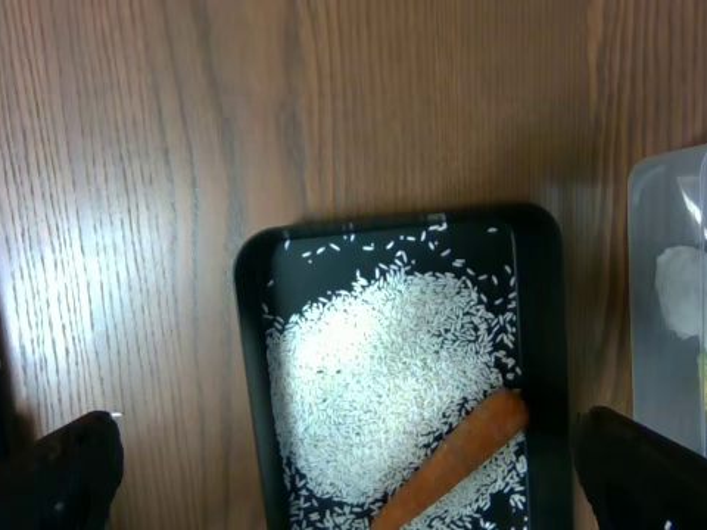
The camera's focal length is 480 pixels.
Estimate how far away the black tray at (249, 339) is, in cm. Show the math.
True span ~ 19.8 cm
Edges: (248, 380), (566, 365)
Apparent span = sqrt((566 - 248)**2 + (380 - 365)**2) = 318 px
Depth = focal length * true span / apparent span = 480 * 19.8 / 318 = 29.9 cm
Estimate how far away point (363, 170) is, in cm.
29.8
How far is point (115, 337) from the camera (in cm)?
29.4
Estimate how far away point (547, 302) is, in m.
0.299
